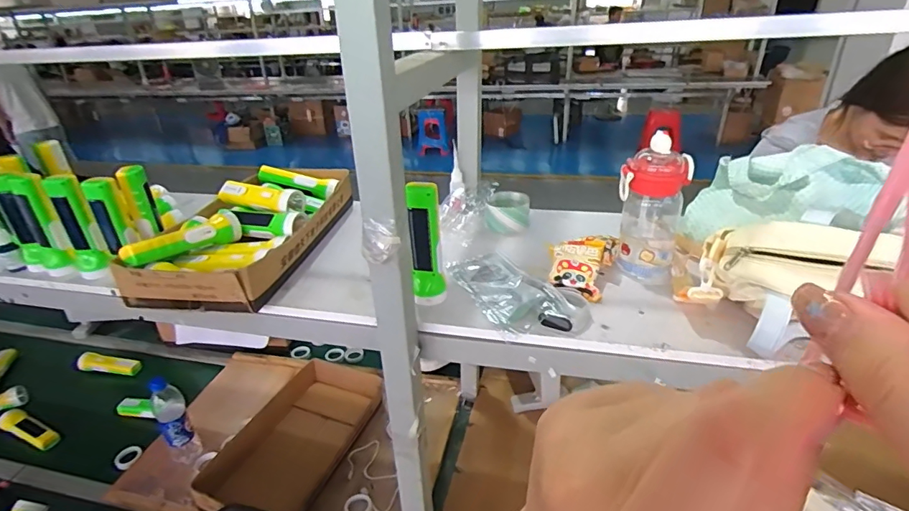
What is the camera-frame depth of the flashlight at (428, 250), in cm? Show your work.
Edge pixels: (421, 182), (431, 304)
Actual size parallel to the image plane ≈ 16.8 cm
Size in pixels = √((431 - 421)² + (304 - 182)²) = 122 px
Focal length ≈ 480 px
Distance = focal length · actual size / size in pixels = 480 · 16.8 / 122 = 66.1 cm
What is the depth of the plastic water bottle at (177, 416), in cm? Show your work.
Edge pixels: (159, 377), (193, 466)
Actual size parallel to the image plane ≈ 21.9 cm
Size in pixels = √((193 - 159)² + (466 - 377)²) = 95 px
Distance = focal length · actual size / size in pixels = 480 · 21.9 / 95 = 110.7 cm
